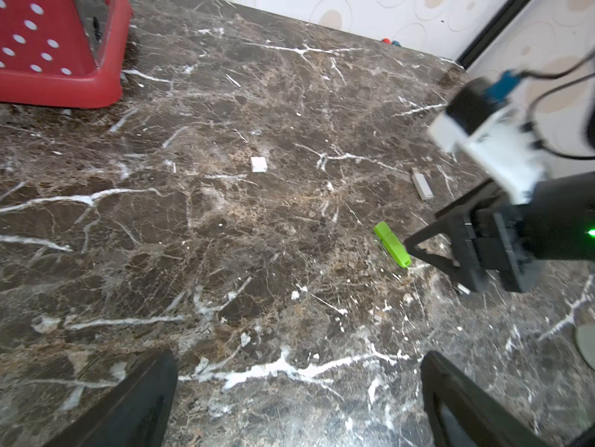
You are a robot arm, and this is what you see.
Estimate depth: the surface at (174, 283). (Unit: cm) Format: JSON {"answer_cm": 22.8}
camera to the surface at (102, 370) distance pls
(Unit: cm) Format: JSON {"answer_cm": 18.7}
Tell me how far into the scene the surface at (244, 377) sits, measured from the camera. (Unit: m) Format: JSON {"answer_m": 0.216}
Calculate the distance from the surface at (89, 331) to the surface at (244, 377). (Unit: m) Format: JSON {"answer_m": 0.128}
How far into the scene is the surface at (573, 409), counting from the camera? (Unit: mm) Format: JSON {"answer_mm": 321}
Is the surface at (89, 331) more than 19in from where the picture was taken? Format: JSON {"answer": false}
